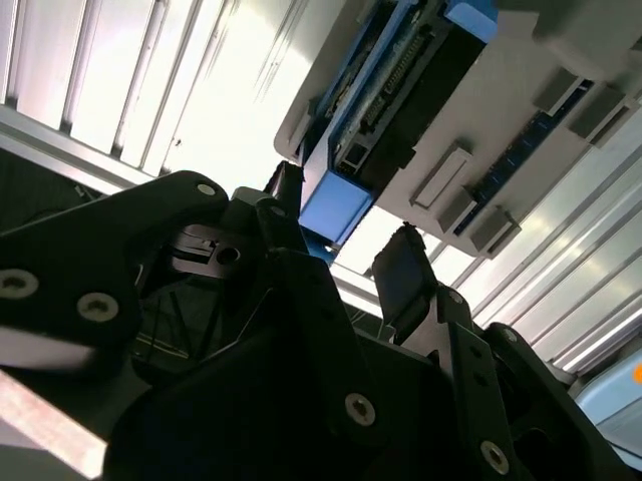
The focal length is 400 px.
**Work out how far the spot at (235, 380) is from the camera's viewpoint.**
It's 2.7 in away.

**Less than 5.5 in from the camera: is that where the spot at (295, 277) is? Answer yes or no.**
yes

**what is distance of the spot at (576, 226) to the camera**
Around 13.6 in.

